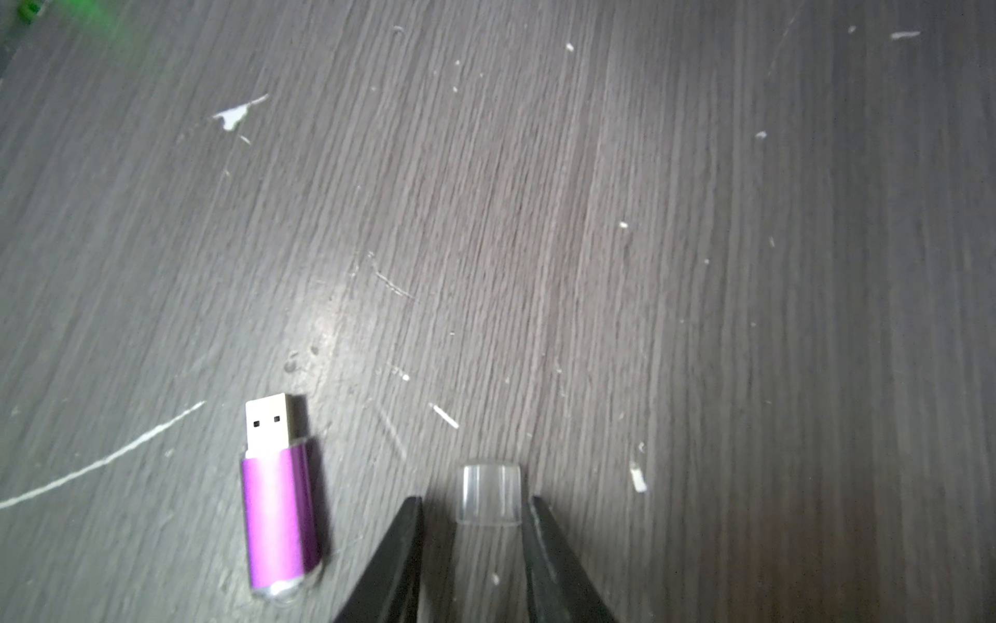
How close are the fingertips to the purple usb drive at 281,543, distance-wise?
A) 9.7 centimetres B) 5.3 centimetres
B) 5.3 centimetres
